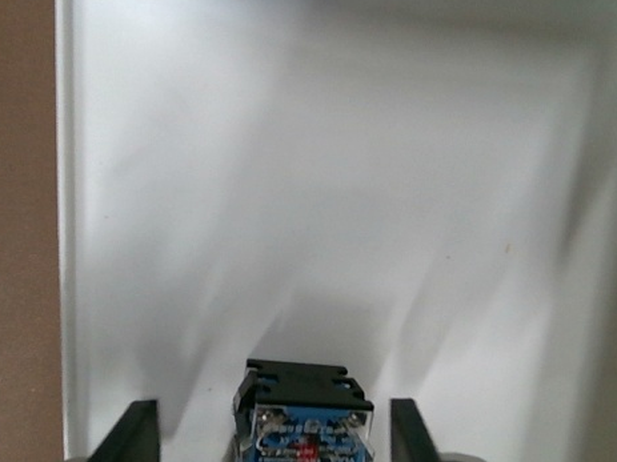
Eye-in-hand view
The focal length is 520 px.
As far as I can tell, the point at (415, 261) is 16.0 cm from the camera.
Looking at the point at (315, 285) and the point at (93, 108), what sits nearer the lens is the point at (93, 108).
The range from the camera to the point at (381, 310) is 16.1 cm.
The point at (404, 103) sits 15.0 cm from the camera.
